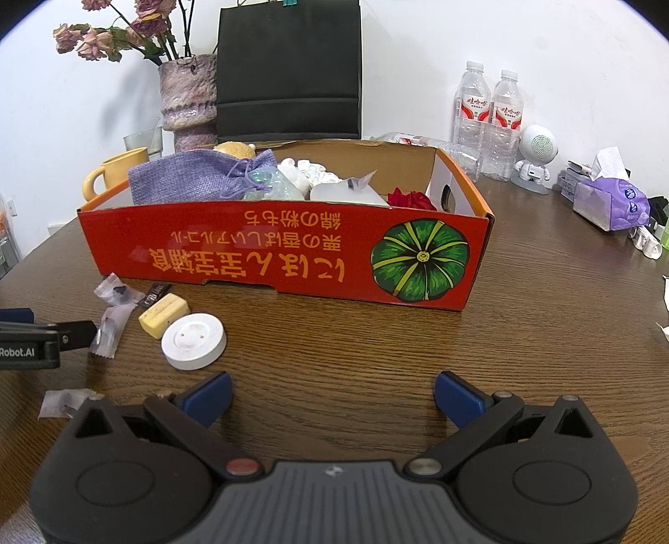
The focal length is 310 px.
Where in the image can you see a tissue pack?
(611, 201)

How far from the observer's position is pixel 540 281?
236mm

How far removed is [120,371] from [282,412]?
0.354 feet

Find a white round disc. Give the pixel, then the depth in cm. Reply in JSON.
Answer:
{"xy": [193, 341], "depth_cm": 16.7}

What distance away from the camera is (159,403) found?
0.248 ft

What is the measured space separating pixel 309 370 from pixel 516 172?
580 mm

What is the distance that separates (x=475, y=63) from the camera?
1.285 feet

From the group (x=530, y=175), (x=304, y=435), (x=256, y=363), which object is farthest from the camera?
(x=530, y=175)

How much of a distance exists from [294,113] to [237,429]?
1.585ft

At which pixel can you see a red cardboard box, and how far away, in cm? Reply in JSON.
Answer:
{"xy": [259, 250], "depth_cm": 19.3}

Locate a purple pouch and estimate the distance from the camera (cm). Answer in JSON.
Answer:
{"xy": [197, 178], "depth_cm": 21.7}

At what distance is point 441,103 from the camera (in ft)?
1.594

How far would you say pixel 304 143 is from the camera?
0.348 metres

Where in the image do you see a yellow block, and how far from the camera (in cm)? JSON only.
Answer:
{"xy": [163, 314], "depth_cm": 18.1}

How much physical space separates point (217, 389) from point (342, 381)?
6.6cm

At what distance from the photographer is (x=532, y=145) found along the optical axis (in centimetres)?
43.3

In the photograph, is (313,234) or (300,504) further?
(313,234)

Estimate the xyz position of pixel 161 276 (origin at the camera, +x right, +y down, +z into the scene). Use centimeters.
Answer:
(-14.1, -2.0, 22.4)

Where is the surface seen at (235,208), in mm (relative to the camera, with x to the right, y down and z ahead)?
(-60, -56, 174)

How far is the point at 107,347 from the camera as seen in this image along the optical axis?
165 mm

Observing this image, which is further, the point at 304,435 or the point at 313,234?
the point at 313,234

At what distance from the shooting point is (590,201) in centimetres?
36.0
